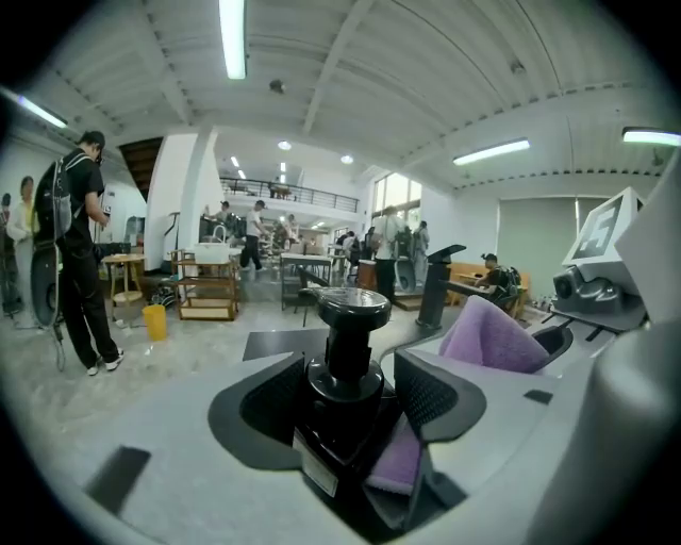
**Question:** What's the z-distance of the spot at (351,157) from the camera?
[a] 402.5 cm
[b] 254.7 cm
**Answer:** [b] 254.7 cm

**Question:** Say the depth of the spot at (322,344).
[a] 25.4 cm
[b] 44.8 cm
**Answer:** [a] 25.4 cm

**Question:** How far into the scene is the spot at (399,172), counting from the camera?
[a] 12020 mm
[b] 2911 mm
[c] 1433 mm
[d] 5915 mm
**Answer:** [b] 2911 mm

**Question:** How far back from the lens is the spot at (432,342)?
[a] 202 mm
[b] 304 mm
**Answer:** [b] 304 mm

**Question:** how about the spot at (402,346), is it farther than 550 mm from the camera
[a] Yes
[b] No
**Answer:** [b] No

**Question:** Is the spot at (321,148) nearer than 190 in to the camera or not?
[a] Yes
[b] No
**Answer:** [a] Yes

